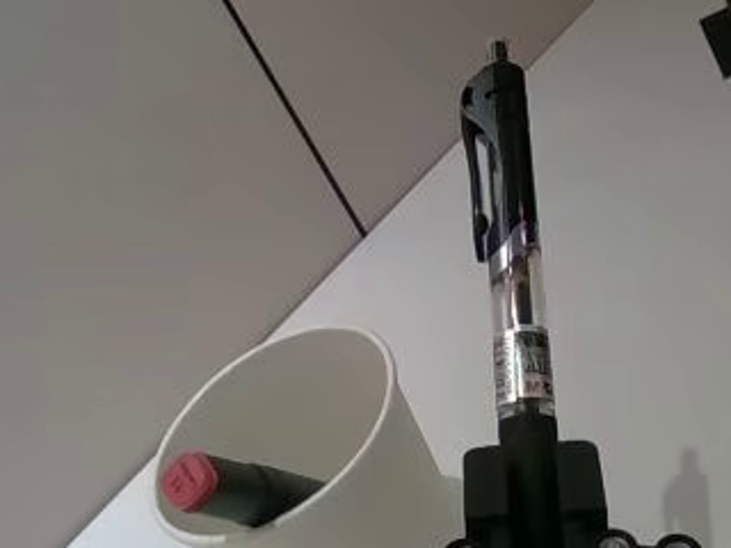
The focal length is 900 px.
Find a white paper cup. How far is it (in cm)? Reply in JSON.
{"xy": [314, 405], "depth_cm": 32.5}
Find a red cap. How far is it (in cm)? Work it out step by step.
Pixel: (193, 478)
Endpoints: (170, 501), (208, 462)
Span in pixels = √((208 − 170)² + (501 − 462)²) = 54 px
Physical span ≈ 1.3 cm
Distance = focal length × physical span / span in pixels = 900 × 1.3 / 54 = 21.7 cm
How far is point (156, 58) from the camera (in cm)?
47.0
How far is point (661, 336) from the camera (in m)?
0.415
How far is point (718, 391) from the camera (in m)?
0.379
